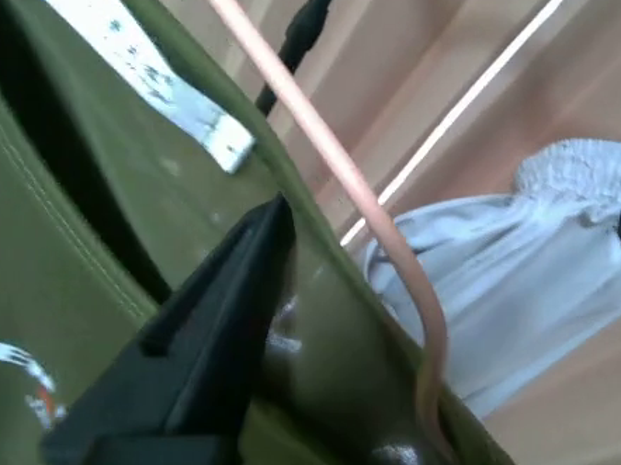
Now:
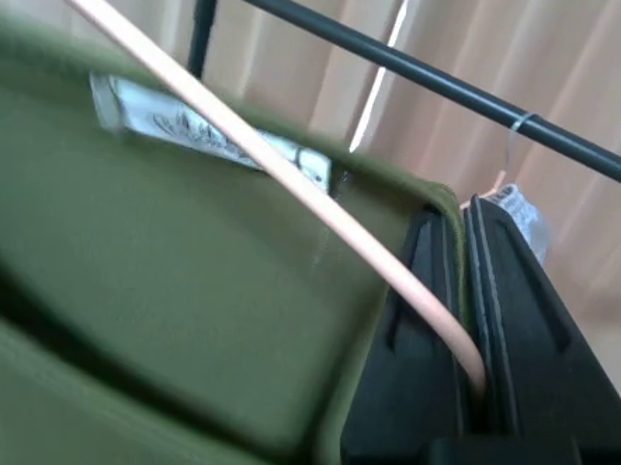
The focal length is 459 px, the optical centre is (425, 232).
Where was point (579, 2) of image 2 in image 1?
out of view
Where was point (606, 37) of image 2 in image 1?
out of view
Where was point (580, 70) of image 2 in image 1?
out of view
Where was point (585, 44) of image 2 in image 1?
out of view
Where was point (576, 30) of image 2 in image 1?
out of view
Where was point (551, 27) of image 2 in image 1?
out of view
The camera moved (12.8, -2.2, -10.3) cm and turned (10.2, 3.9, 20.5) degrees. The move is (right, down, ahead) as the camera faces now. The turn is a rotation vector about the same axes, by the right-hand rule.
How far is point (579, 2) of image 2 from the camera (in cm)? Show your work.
In image 1: out of view, so can't triangulate
Estimated depth ~ 52.0 cm
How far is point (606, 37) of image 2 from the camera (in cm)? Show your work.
In image 1: out of view, so can't triangulate
Estimated depth ~ 53.2 cm
